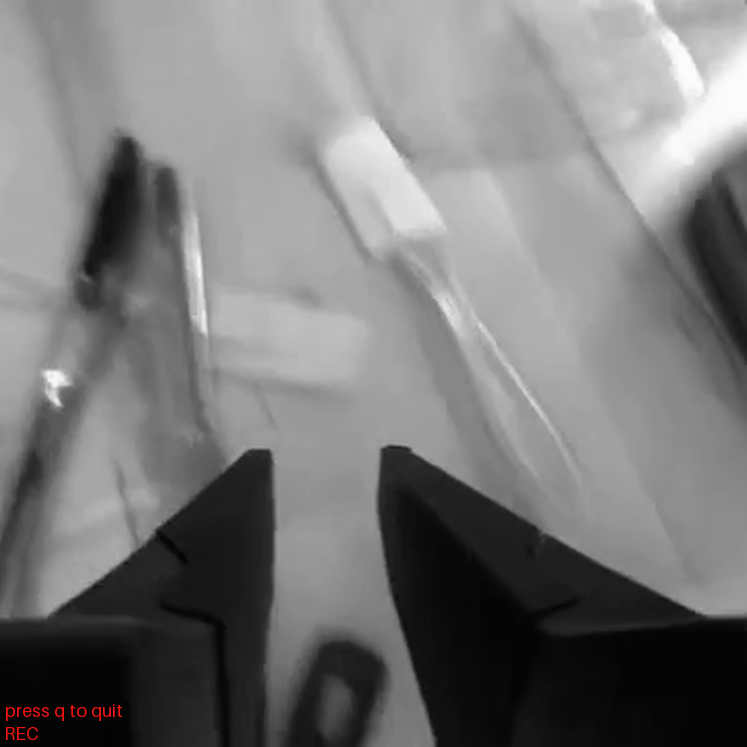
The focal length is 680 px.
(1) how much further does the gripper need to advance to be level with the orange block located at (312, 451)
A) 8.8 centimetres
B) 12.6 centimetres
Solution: B
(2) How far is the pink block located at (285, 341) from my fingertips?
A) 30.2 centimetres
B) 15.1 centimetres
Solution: B
